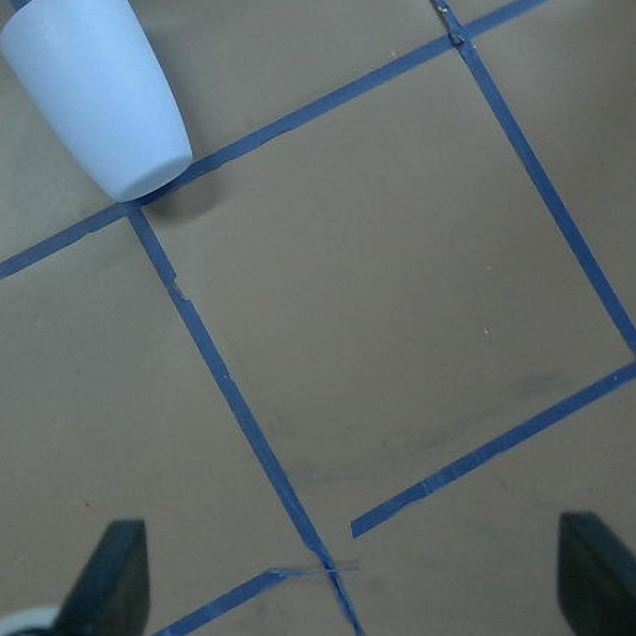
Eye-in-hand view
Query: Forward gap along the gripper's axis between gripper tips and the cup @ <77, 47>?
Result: Approximately 21.9 cm.
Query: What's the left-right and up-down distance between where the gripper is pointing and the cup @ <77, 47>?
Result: It needs 13.0 cm left and 16.2 cm up.
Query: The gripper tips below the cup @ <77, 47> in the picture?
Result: Yes.
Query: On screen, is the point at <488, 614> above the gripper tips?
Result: No.
